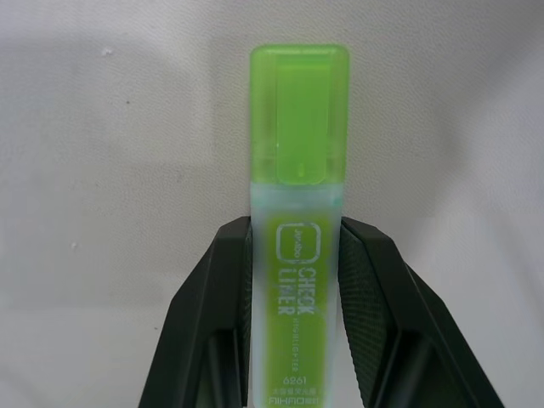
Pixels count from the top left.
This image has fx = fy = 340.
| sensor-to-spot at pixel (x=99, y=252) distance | 10.2 cm |
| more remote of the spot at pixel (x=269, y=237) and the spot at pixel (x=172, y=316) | The spot at pixel (x=269, y=237) |
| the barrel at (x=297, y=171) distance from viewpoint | 8.7 cm |
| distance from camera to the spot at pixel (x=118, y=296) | 10.5 cm |
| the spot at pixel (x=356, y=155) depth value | 8.8 cm |
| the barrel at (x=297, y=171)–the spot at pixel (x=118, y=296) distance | 6.9 cm |
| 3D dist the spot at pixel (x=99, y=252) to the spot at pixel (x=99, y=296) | 1.5 cm |
